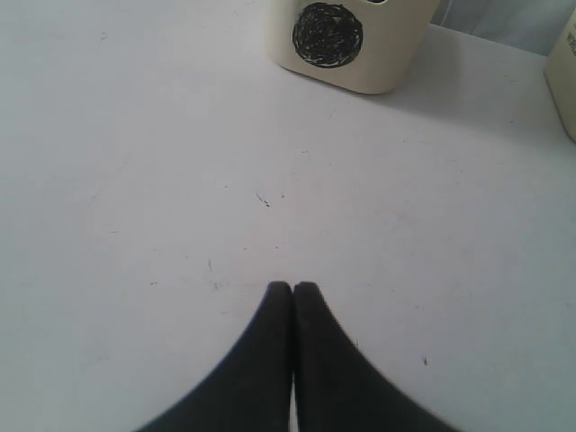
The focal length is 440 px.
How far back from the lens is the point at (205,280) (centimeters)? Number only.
23.6
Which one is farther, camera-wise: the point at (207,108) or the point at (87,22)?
point at (87,22)
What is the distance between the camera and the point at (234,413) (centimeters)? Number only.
6.2
